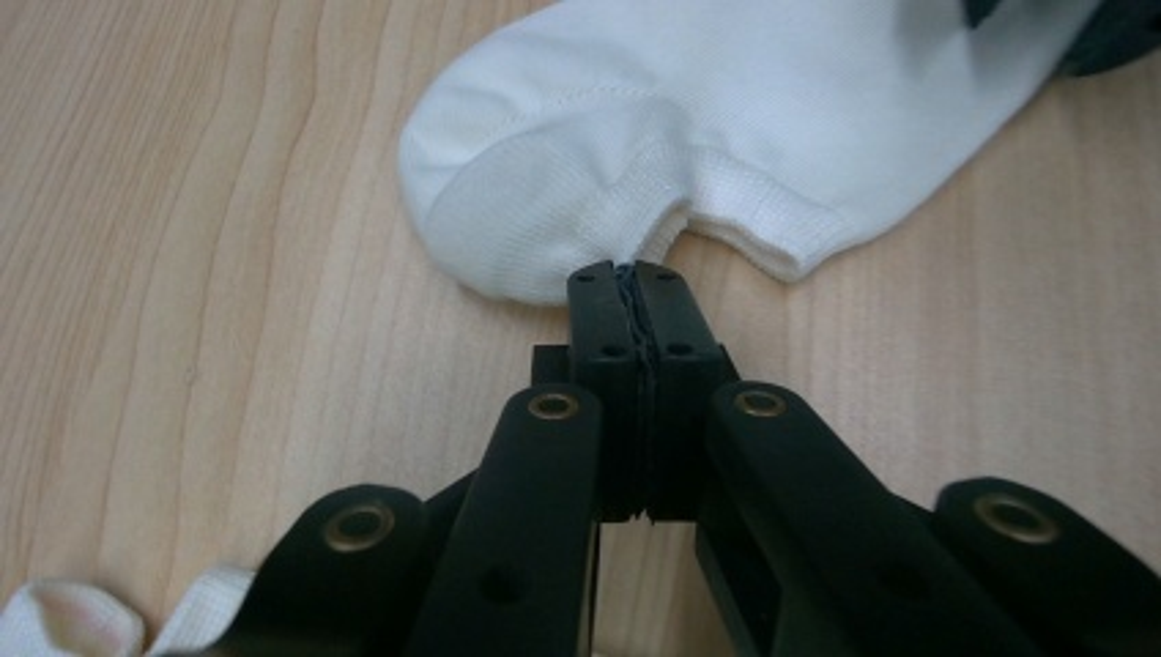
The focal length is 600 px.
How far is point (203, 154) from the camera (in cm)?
14.5
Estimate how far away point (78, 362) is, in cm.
13.3
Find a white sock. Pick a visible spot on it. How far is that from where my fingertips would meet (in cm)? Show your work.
Where the fingertips would meet: pixel (633, 339), depth ~ 11.2 cm
White sock: pixel (779, 116), depth ~ 10.5 cm
Forward = object depth - fingertip depth = 10.5 - 11.2 = -0.7 cm
Right of the fingertips ~ 2.5 cm
Down from the fingertips ~ -4.0 cm
Straight-line distance = sqrt(forward**2 + right**2 + down**2) = sqrt((-0.7)**2 + 2.5**2 + (-4.0)**2) = 4.8 cm
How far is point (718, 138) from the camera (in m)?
0.10
